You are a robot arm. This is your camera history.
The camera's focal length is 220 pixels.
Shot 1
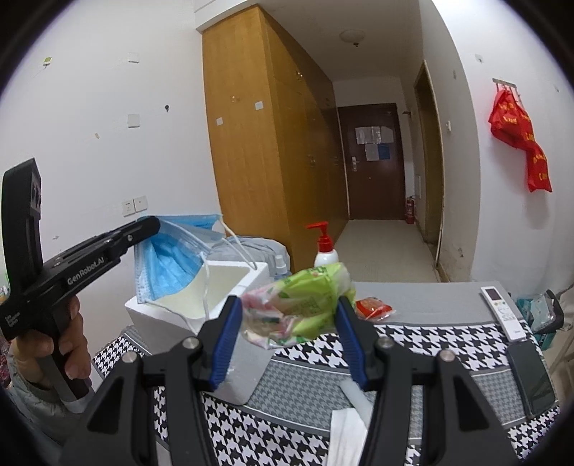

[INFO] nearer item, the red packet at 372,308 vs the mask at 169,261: The mask
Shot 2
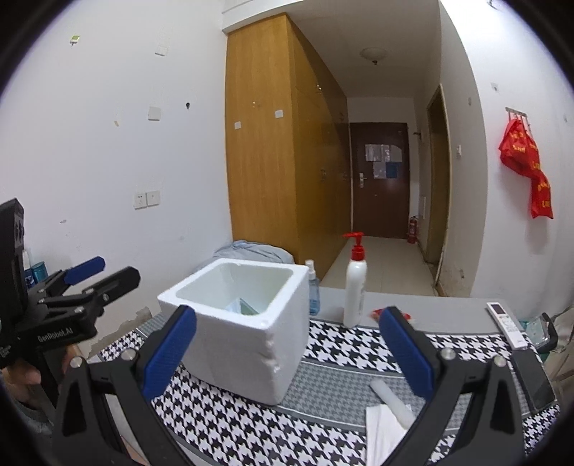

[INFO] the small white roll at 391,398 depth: 23.6 cm
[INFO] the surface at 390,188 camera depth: 341.4 cm
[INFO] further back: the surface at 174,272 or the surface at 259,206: The surface at 259,206
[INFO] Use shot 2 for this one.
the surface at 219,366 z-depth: 26.3 cm
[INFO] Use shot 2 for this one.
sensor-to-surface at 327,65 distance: 207.2 cm
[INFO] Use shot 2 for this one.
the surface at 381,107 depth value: 305.0 cm
